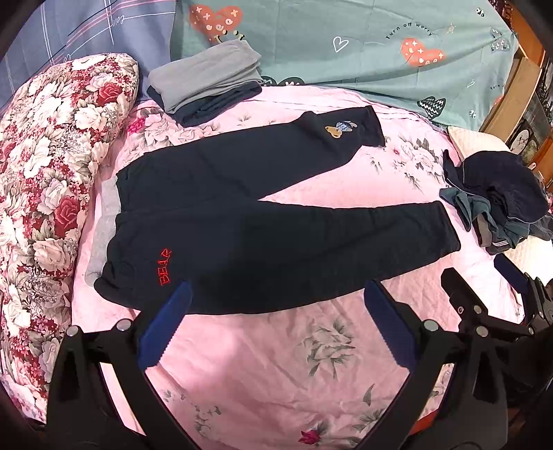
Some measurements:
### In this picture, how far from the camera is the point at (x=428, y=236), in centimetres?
around 34.4 cm

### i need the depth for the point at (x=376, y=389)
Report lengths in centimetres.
around 20.3 cm

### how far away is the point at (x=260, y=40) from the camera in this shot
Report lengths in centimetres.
around 41.3 cm

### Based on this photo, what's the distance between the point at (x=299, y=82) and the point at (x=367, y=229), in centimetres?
around 42.5 cm

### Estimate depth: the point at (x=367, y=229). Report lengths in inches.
around 13.3 in

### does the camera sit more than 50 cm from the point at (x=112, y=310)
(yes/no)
no

